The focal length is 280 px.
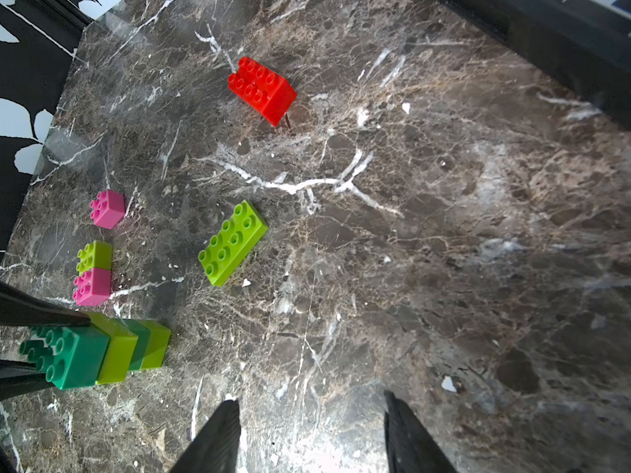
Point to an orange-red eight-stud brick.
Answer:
[261,88]

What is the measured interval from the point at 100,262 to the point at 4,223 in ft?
1.51

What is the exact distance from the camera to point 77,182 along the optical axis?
0.44 metres

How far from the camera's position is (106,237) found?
35.4 cm

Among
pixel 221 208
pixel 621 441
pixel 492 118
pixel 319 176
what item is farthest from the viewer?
pixel 221 208

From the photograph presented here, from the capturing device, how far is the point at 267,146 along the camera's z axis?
25.2 cm

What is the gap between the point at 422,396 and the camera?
14.5 centimetres

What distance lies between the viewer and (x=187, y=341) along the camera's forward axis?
238 mm

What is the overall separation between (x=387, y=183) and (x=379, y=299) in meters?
0.07

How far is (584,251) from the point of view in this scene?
0.13m

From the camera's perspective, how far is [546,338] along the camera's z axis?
0.13m

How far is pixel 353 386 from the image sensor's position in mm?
163

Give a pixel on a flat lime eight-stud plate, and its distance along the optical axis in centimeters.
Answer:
(232, 241), 22.7 centimeters

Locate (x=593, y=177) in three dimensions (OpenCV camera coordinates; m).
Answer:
(0.130, -0.026, 0.137)

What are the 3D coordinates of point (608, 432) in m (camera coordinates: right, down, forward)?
(0.116, 0.072, 0.112)

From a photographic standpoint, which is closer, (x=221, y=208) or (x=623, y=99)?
(x=623, y=99)

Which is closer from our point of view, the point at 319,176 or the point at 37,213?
the point at 319,176

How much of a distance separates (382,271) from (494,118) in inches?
4.03

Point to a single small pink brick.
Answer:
(108, 208)

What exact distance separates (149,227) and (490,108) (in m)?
0.32
